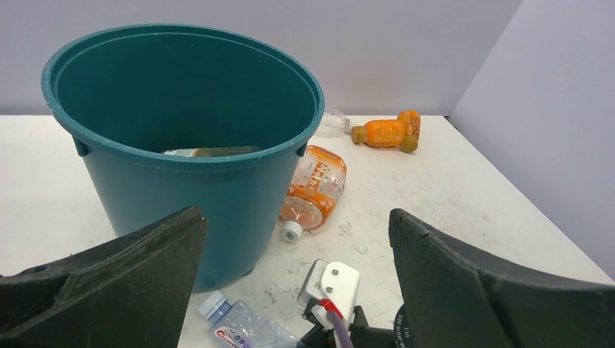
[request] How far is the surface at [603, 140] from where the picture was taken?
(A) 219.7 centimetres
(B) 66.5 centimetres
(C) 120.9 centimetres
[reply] (B) 66.5 centimetres
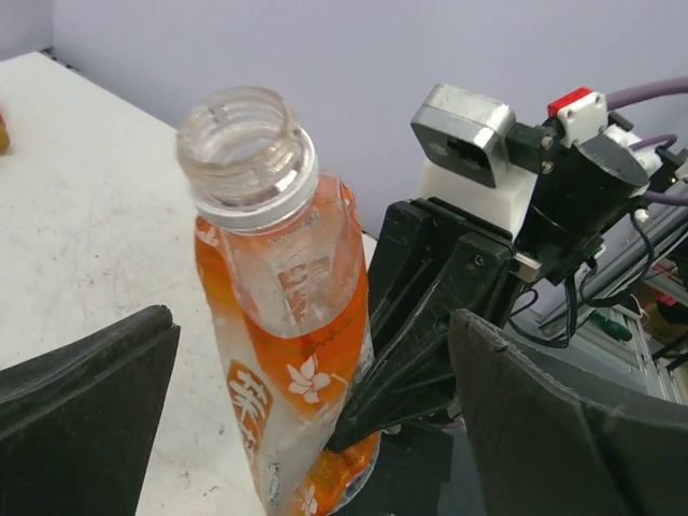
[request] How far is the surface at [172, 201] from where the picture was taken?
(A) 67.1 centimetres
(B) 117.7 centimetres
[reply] (A) 67.1 centimetres
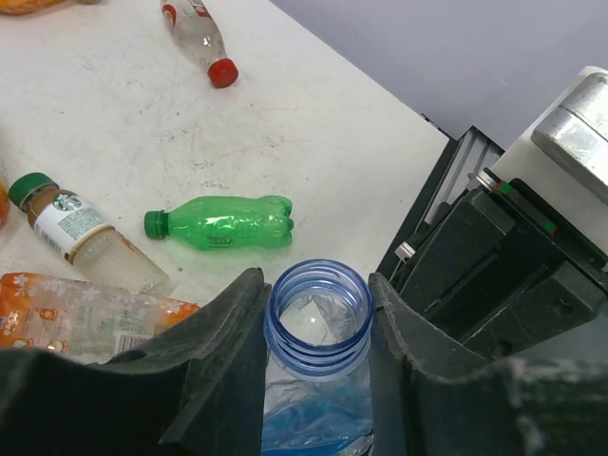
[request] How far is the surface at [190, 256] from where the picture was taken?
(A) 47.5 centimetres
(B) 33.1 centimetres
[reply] (A) 47.5 centimetres
